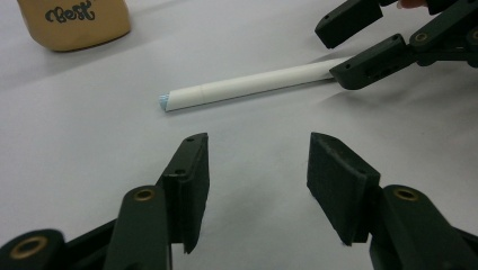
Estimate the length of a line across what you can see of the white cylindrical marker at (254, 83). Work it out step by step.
Actual size ≈ 1.2 cm
Endpoints: (253, 75), (256, 93)
Size in the image = √((256 − 253)² + (93 − 75)²) = 18 px
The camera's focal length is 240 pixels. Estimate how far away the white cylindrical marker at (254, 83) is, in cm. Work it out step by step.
Depth = focal length × actual size ÷ size in the image = 240 × 1.2 ÷ 18 = 16.0 cm
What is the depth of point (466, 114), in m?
0.16
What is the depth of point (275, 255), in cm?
11.2
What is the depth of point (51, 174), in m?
0.14
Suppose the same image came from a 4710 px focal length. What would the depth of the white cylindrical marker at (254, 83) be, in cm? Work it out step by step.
Depth = focal length × actual size ÷ size in the image = 4710 × 1.2 ÷ 18 = 314.0 cm
